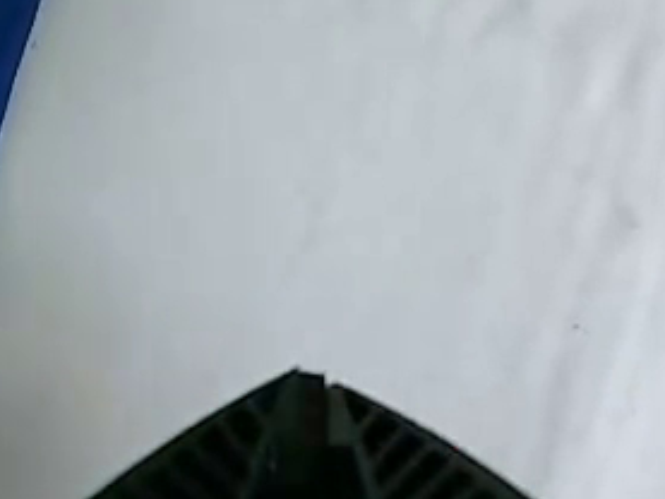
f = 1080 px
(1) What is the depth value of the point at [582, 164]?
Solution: about 203 mm
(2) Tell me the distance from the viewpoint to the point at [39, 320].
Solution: about 228 mm
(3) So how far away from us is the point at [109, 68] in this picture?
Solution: about 217 mm
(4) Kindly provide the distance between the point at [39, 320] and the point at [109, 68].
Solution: about 54 mm
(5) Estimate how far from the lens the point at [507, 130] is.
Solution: about 205 mm
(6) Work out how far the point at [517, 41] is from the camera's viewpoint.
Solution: about 202 mm
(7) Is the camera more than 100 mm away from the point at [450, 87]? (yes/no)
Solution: yes
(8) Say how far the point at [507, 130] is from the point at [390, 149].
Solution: about 23 mm
